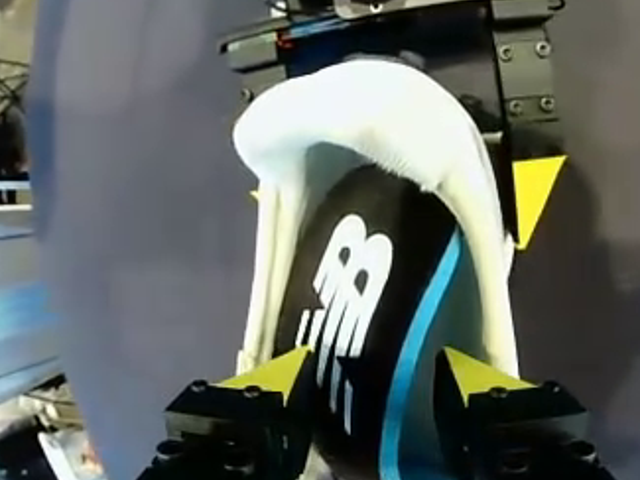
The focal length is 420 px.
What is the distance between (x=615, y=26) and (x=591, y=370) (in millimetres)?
170

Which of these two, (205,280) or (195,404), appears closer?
(195,404)

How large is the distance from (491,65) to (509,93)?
0.167 feet

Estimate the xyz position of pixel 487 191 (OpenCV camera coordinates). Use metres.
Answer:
(0.046, -0.013, 0.107)

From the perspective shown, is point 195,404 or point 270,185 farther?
point 270,185

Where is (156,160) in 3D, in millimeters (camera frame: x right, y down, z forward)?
(-112, -51, 261)

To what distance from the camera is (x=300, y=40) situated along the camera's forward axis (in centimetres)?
15.0

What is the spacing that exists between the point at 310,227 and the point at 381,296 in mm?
36

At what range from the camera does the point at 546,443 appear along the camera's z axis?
6.7 centimetres

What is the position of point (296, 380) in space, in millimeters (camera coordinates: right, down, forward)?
(-7, 37, 106)

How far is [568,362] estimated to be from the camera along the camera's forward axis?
0.558 feet

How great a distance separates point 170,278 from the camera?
0.268 meters

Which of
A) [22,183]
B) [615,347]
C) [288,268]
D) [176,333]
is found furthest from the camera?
[22,183]

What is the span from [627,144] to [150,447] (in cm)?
40.9

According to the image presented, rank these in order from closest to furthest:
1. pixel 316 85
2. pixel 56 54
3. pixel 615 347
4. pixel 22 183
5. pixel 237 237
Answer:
pixel 316 85, pixel 615 347, pixel 237 237, pixel 56 54, pixel 22 183

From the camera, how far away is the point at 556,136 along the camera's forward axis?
125 millimetres

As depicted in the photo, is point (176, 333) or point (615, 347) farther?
point (176, 333)

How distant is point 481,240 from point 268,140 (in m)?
0.058

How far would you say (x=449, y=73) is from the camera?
176mm

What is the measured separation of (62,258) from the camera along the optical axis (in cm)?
33.3

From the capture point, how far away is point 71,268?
1.070 feet

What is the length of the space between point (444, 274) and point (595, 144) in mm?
114

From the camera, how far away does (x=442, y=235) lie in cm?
10.6
